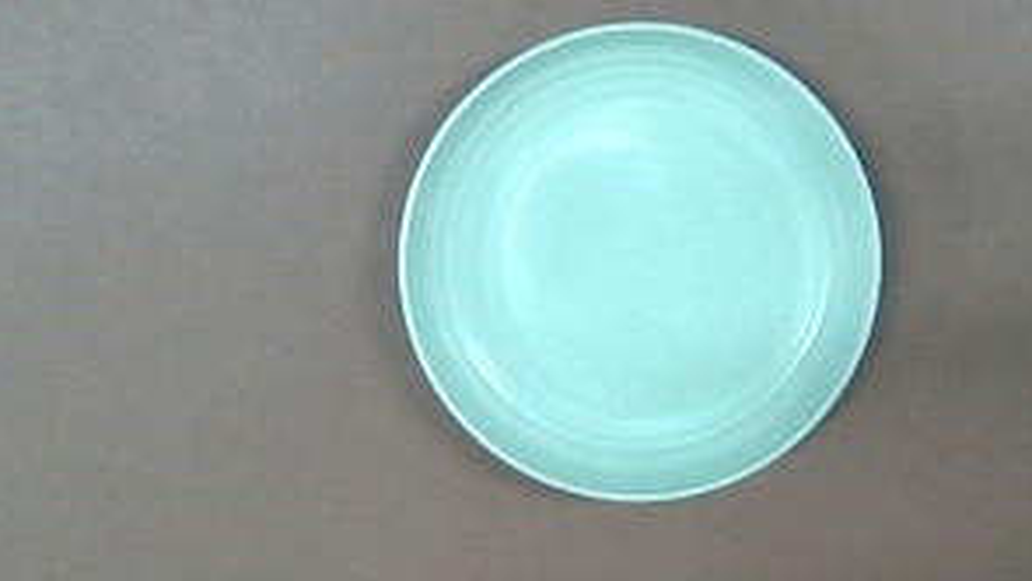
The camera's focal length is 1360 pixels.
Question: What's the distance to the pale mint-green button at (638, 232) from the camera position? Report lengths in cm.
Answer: It's about 54.2 cm away.

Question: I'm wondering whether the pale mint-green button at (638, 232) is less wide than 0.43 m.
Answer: yep

